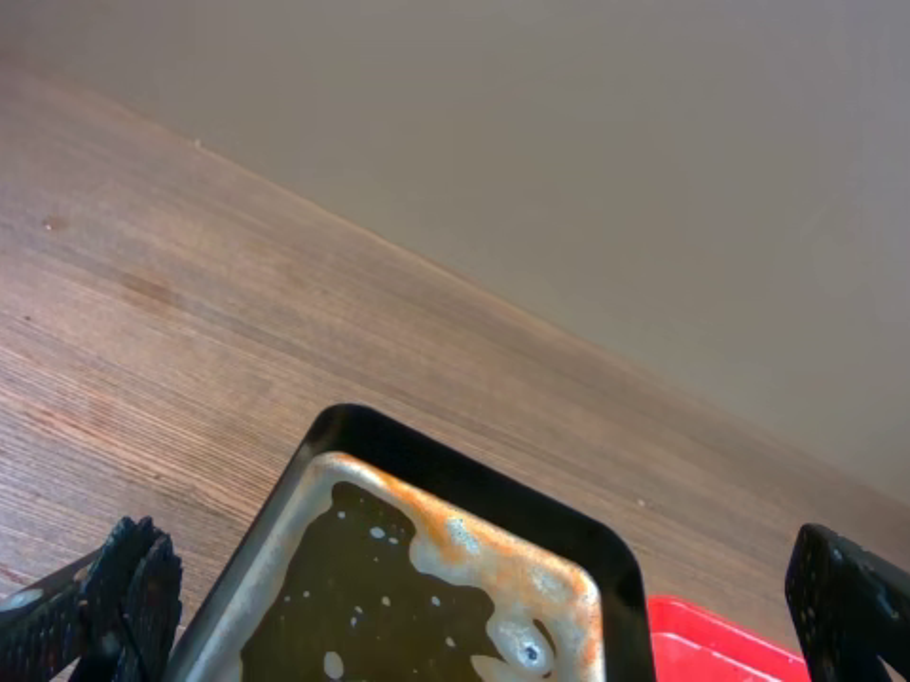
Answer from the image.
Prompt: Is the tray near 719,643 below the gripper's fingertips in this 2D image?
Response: Yes.

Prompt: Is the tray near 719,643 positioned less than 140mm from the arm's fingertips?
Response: No.

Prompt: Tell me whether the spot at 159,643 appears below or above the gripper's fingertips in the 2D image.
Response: Below.

